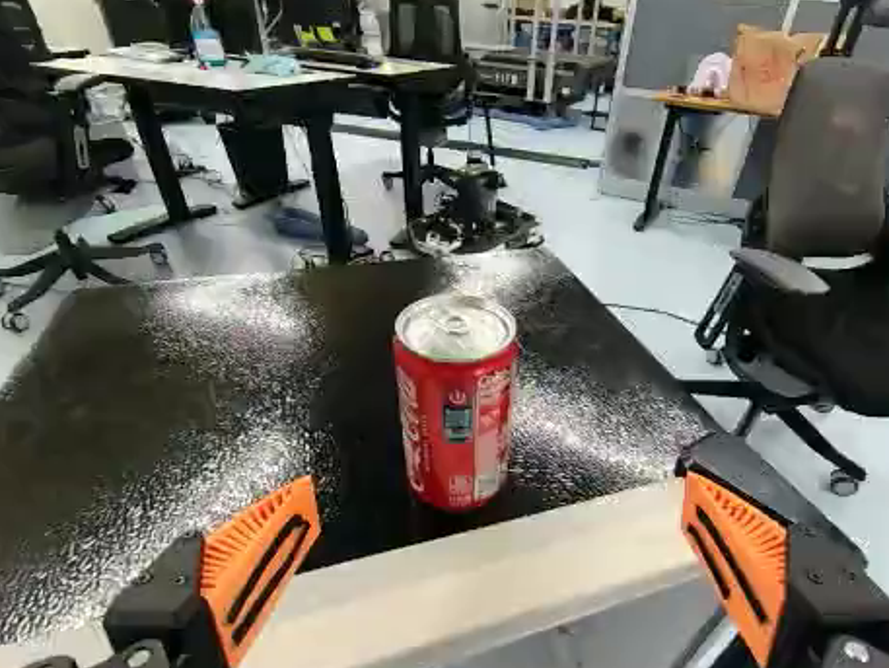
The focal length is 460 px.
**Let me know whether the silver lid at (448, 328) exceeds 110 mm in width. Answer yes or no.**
no

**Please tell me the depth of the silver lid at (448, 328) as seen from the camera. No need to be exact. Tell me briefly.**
About 203 mm from the camera.

